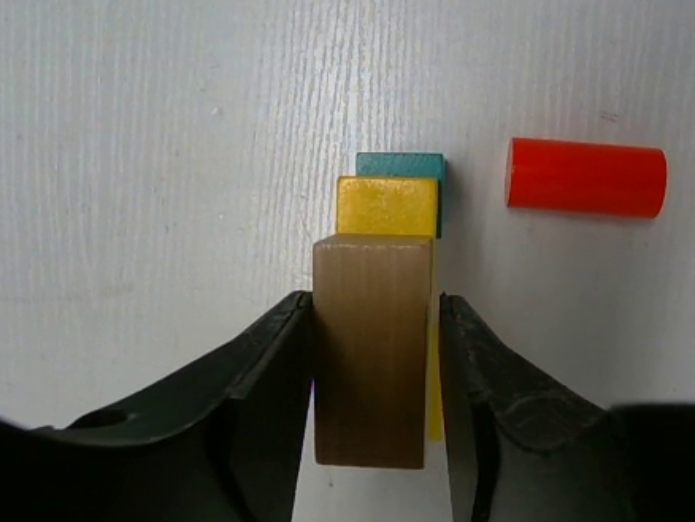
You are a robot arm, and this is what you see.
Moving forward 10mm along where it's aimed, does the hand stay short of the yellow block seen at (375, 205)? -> Yes
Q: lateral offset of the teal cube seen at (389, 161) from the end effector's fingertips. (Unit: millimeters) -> Roughly 2mm right for the teal cube seen at (389, 161).
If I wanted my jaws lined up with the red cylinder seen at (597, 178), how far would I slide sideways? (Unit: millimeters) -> Roughly 70mm right.
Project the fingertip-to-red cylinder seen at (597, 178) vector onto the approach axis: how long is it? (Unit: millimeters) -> Estimated 62mm.
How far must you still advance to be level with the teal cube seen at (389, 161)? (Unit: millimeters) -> Roughly 67mm.
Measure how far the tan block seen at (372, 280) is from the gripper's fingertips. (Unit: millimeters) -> Estimated at 18mm.
